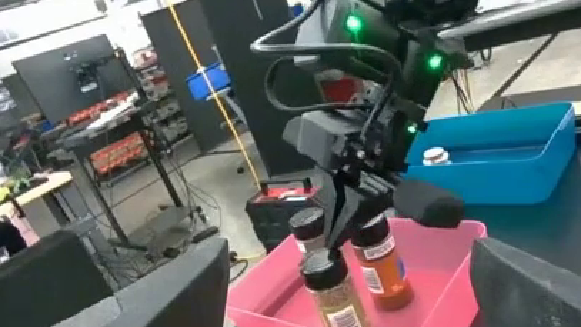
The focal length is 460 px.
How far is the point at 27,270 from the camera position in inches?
91.89

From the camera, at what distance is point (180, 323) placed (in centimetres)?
7.7

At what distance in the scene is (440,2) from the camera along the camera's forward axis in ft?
1.21

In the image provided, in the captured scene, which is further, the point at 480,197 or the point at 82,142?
the point at 82,142

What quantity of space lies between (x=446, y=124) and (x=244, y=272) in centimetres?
200.4

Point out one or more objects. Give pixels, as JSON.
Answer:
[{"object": "blue tray", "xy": [536, 156]}]

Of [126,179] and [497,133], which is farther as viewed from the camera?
[126,179]

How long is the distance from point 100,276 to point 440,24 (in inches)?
103.33

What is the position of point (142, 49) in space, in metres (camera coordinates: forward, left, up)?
(5.160, 1.620, 1.249)

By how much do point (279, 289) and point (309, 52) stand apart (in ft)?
1.09

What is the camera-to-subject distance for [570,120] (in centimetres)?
61.5

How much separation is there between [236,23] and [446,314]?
122.41 inches

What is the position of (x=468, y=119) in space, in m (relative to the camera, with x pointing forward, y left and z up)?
(0.753, -0.295, 0.073)

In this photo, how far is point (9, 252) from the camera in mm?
2684

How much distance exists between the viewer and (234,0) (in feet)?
10.32

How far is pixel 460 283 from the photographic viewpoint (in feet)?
1.32

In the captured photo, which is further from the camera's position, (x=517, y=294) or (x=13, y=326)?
(x=13, y=326)

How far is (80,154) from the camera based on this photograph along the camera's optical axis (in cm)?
317.9
